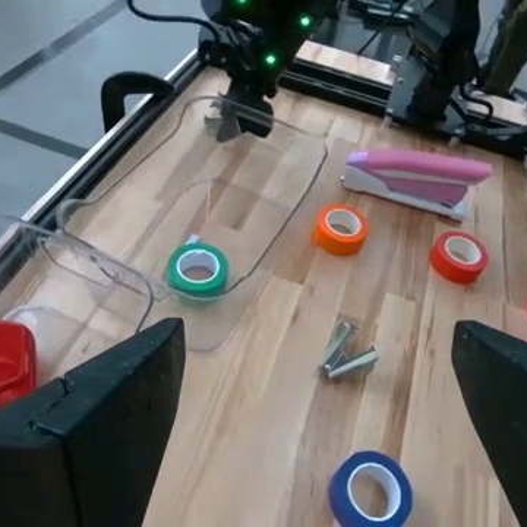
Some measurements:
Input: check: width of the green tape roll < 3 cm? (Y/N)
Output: N.
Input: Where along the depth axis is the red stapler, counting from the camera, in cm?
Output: Approximately 36.1 cm.
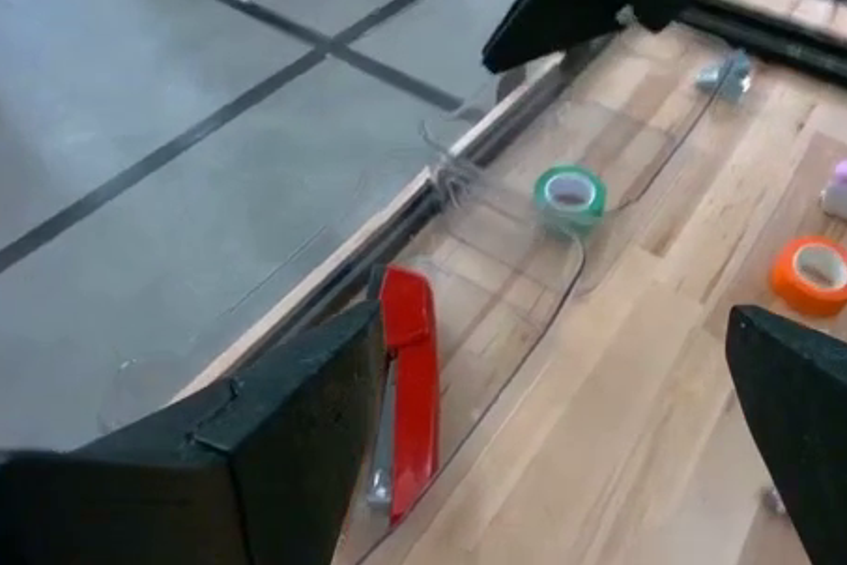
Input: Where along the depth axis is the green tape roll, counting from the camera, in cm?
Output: Approximately 54.2 cm.
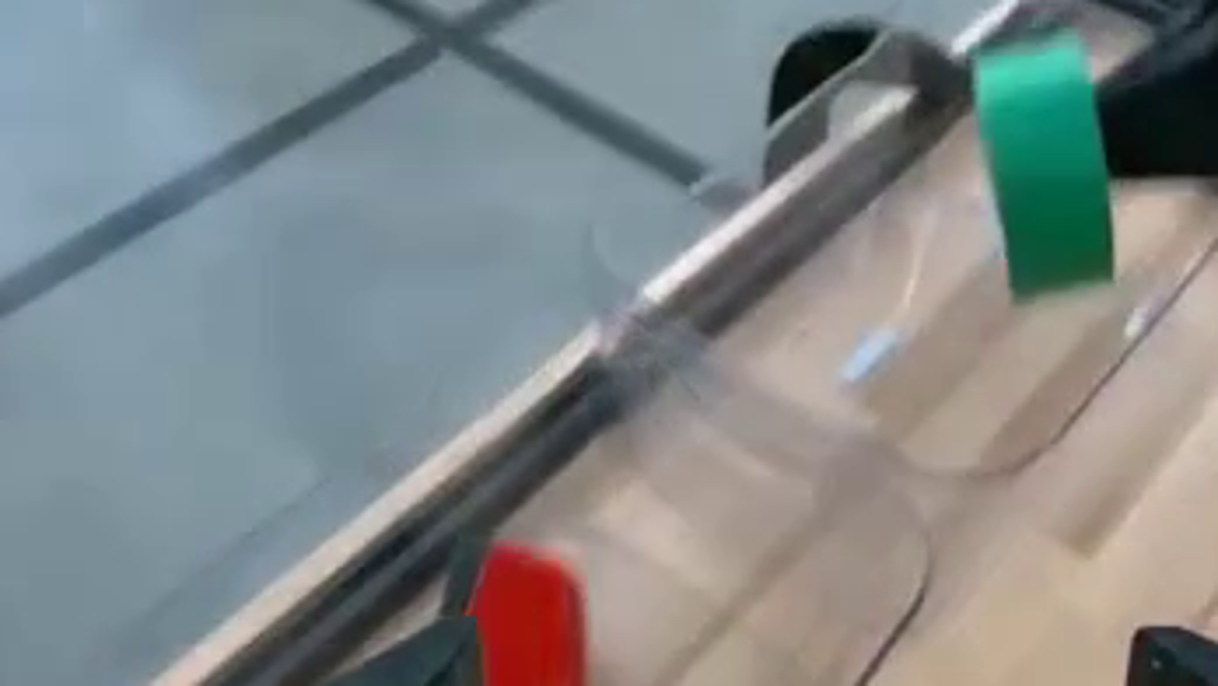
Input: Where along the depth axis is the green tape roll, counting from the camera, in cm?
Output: Approximately 26.3 cm.
